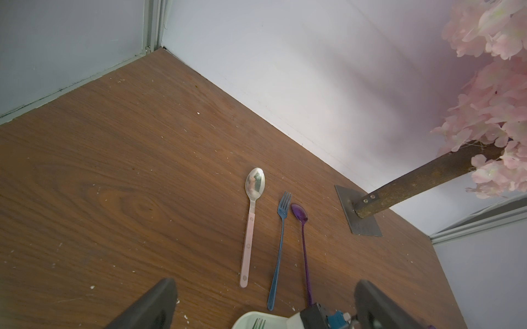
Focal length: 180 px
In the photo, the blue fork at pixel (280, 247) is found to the right of the gripper.
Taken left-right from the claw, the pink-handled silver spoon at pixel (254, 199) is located 0.019 m left.
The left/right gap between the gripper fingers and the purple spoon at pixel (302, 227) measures 0.086 m right.
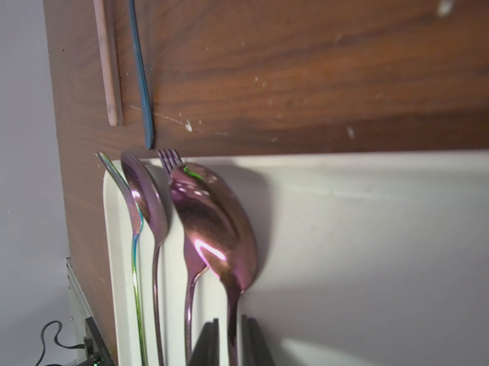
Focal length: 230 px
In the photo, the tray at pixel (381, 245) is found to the right of the gripper.
